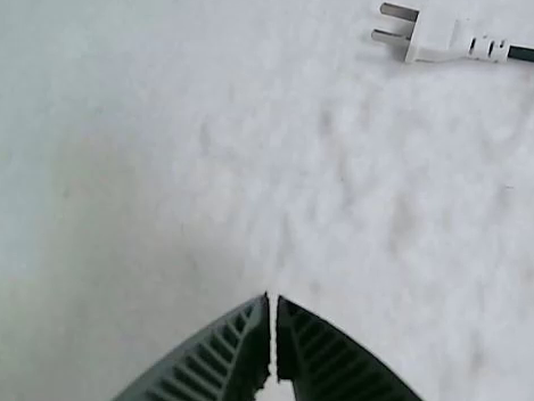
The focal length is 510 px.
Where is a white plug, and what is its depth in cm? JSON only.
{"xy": [440, 38], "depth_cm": 19.6}
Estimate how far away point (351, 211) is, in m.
0.192
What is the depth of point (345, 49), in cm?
21.4
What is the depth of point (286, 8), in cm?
22.5
